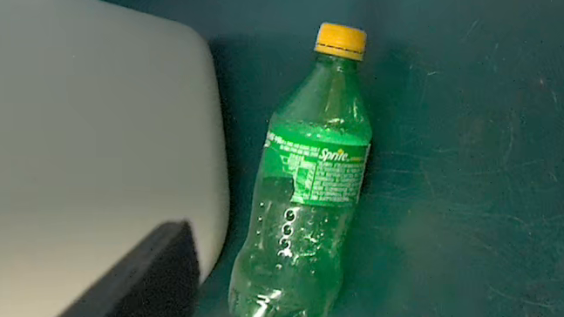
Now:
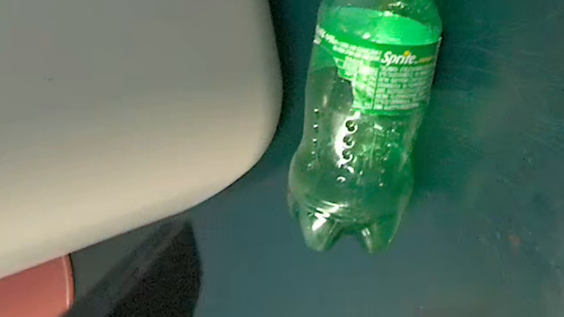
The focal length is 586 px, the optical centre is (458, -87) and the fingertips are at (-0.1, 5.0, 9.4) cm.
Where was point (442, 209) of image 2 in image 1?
[365, 304]
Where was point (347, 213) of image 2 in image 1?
[284, 300]
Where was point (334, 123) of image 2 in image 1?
[276, 214]
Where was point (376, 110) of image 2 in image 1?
[312, 201]
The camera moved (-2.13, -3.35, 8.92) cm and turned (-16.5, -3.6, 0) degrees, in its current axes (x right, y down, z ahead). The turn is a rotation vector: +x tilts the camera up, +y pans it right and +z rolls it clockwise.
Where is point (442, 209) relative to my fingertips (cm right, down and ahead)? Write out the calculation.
Same point in image 1: (365, 304)
Lens distortion: small
With the camera's turn undone = (365, 304) rotated by (16.5, 3.6, 0) degrees = (412, 93)
Parallax in y = 93 − 209 = -116 px
Pixels from centre = 93 − (-87) = 180 px
Depth = (focal length × move down − pixels from centre × move ahead) / parallax = (586 × (-3.35) − 180 × 8.92) / (-116) = (-1963.1 − 1605.6) / (-116) = -3568.7 / (-116) = 30.8 cm
Right of the camera ≈ -0.8 cm
Down from the camera ≈ 14.6 cm
From the fingertips = (right, down, depth) − fingertips = (-0.8, 14.6, 30.8) − (-0.1, 5.0, 9.4) = (-0.7, 9.6, 21.4) cm
Would closing now pinch that exact spot? no
